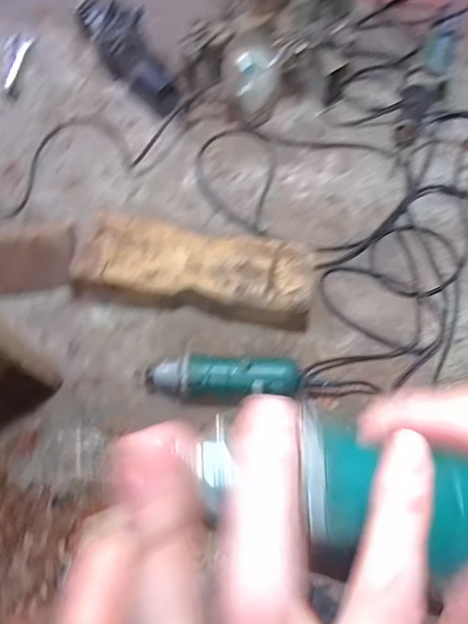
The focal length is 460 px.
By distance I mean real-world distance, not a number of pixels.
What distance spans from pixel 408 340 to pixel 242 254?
0.265 meters

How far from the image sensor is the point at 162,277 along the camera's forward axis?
632 millimetres

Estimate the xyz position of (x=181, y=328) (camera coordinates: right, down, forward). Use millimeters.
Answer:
(-76, 24, 666)

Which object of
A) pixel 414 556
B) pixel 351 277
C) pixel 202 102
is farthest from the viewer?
pixel 202 102

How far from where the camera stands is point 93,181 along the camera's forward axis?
805mm

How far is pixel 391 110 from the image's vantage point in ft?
2.714

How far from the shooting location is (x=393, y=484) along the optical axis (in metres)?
0.141

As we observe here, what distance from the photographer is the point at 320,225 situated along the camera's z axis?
2.442 feet

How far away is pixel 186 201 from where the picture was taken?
2.552ft

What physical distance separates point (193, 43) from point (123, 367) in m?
0.582

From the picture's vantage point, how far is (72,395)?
2.018ft

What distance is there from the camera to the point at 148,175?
2.647 ft

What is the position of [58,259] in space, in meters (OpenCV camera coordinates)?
(-0.265, -0.079, 0.700)

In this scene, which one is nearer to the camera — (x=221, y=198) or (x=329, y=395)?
(x=329, y=395)

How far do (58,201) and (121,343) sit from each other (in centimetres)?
29.0

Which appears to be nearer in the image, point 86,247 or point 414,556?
point 414,556

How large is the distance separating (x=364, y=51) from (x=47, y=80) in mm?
617

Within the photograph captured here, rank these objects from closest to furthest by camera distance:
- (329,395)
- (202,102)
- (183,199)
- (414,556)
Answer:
(414,556) → (329,395) → (183,199) → (202,102)

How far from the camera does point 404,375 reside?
24.76 inches

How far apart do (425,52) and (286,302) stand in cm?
58.7

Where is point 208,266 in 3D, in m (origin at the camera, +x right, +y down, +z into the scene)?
(-0.035, -0.062, 0.630)

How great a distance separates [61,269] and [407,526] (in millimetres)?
662

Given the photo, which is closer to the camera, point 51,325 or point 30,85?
point 51,325
